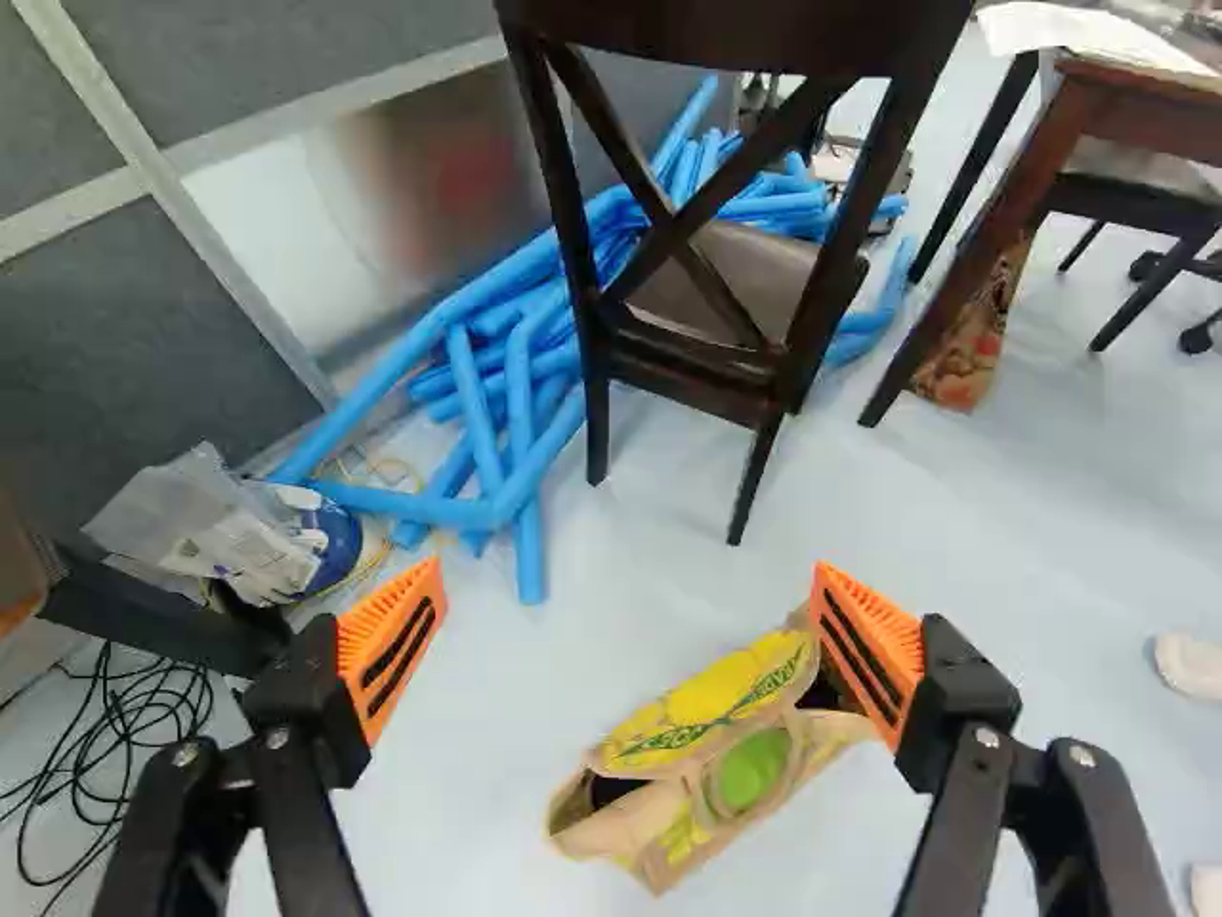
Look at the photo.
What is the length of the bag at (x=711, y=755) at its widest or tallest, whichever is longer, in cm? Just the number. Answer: 34.1
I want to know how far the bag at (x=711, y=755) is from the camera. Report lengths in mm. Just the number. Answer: 547
